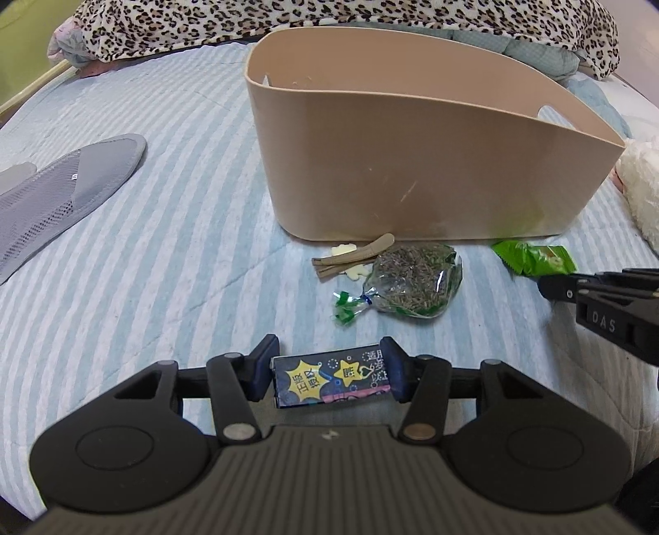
Operator: between the surface at [387, 296] and the surface at [94, 129] which is further from camera
(A) the surface at [387, 296] (B) the surface at [94, 129]
Robot: B
Operator: Report the depth value at the surface at [422, 70].
(A) 92.9cm (B) 170.4cm (C) 50.6cm (D) 27.6cm
Robot: D
Operator: In this picture, how far from the camera is the surface at [228, 300]?
(A) 18.9cm (B) 9.4cm (C) 2.3cm (D) 4.6cm
Robot: A
Operator: Is the surface at [295, 163] nearer than 26cm to the camera or not?
(A) No (B) Yes
Robot: B
